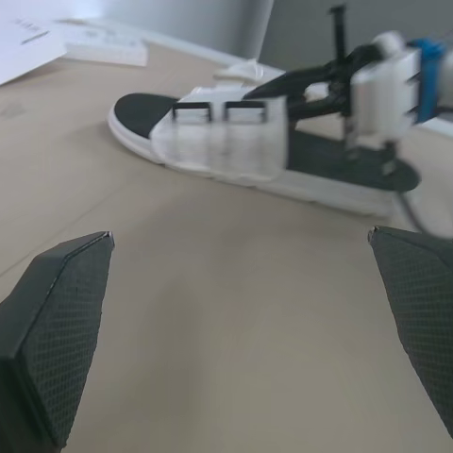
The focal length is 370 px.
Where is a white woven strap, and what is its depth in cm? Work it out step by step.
Position in the image: (234, 142)
Edge pixels: (164, 118), (286, 145)
Span in pixels = √((286 − 164)² + (145 − 118)²) = 125 px
True span ≈ 9.8 cm
Depth = focal length × true span ÷ span in pixels = 370 × 9.8 ÷ 125 = 29.0 cm
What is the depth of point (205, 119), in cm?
27.9
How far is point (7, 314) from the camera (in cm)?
6.1
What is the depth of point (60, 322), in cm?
6.7
